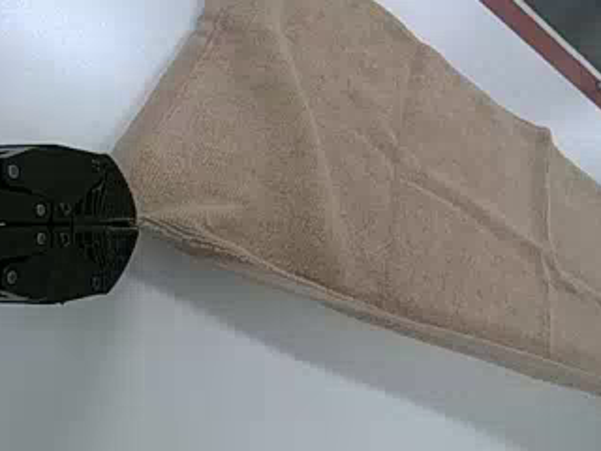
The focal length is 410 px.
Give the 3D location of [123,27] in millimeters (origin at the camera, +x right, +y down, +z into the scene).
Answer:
(-111, -124, 244)

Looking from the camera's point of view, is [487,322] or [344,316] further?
[487,322]

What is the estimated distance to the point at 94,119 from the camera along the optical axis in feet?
0.716

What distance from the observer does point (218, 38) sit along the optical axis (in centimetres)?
27.9

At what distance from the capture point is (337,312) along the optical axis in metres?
0.271

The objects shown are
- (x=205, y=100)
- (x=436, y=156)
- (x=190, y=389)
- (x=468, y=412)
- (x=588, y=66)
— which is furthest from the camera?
(x=588, y=66)

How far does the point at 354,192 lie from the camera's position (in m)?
0.307

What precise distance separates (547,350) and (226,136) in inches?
13.21

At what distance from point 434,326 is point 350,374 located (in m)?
0.086

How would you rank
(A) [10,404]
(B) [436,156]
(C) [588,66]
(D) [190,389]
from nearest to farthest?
(A) [10,404], (D) [190,389], (B) [436,156], (C) [588,66]

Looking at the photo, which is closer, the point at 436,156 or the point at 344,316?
the point at 344,316

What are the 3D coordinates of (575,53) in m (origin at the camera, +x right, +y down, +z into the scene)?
(1.959, -1.230, 3.014)

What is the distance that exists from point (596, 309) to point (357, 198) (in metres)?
0.317

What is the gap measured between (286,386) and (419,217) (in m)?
0.177

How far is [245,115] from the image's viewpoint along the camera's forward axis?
0.271m

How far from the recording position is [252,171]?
10.27 inches

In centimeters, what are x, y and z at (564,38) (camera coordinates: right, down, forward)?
(187.1, -133.2, 299.6)

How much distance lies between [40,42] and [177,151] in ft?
0.310

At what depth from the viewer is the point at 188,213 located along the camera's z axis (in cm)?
22.8

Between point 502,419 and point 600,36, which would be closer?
point 502,419

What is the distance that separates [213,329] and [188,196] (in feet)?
0.253

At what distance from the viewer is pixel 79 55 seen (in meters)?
0.224

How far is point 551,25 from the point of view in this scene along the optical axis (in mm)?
2955
